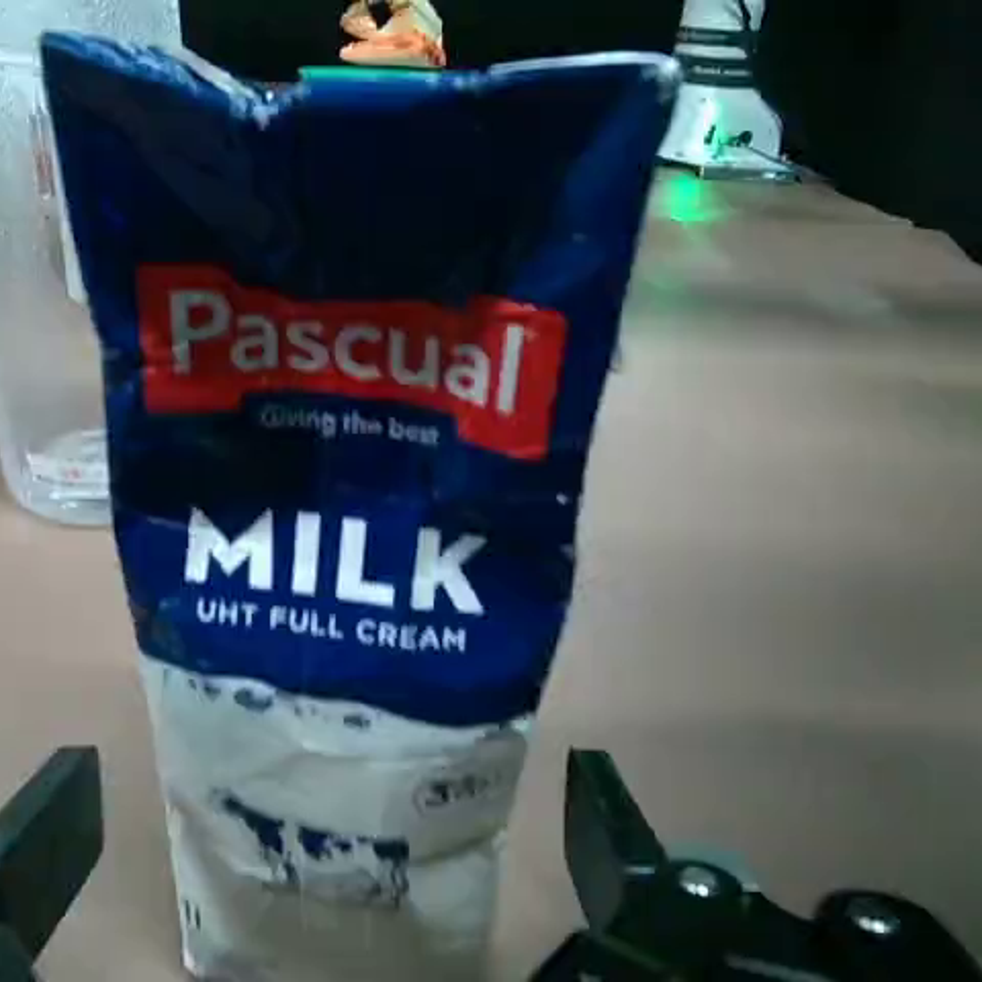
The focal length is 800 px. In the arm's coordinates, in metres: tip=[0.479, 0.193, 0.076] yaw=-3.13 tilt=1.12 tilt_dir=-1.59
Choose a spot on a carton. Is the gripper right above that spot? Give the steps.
Carton: at (346, 514)
Where the gripper would land: (333, 960)
Offset right in the picture ~ 0.001 m
Offset up in the picture ~ -0.009 m, after correcting for the viewing angle (in raw pixels, the point is above the landing spot)
Picture right, in the arm's axes = (cos(yaw), sin(yaw)) = (cos(-3.13), sin(-3.13)) = (-1.000, -0.012)
Picture up, in the arm's axes = (-sin(yaw), cos(yaw)) = (0.012, -1.000)
Move = offset right * picture right + offset up * picture up = 0.001 * (-1.000, -0.012) + (-0.009) * (0.012, -1.000) = (-0.001, 0.009) m
New position = tip + move = (0.479, 0.193) + (-0.001, 0.009) = (0.478, 0.202) m
Length of the move = sqrt((-0.001)**2 + 0.009**2) = 0.009 m
Lined up (within 0.02 m)? 0.009 < 0.02, so yes
